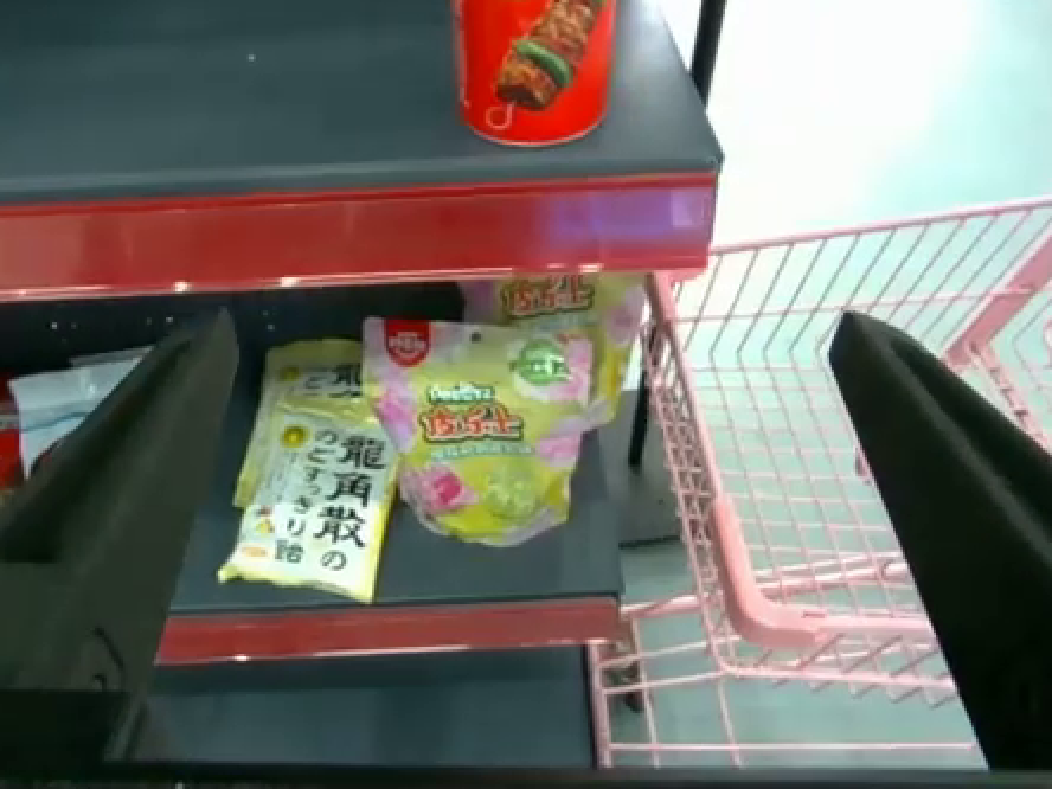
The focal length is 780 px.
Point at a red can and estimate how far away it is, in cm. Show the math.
Position in the image: (531, 31)
Edges: (458, 41), (612, 41)
Span in pixels = 612 - 458 = 154 px
Physical span ≈ 6.0 cm
Depth = focal length * physical span / span in pixels = 780 * 6.0 / 154 = 30.4 cm
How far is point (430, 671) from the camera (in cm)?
97.0
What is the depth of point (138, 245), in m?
0.323
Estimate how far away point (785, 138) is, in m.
1.995
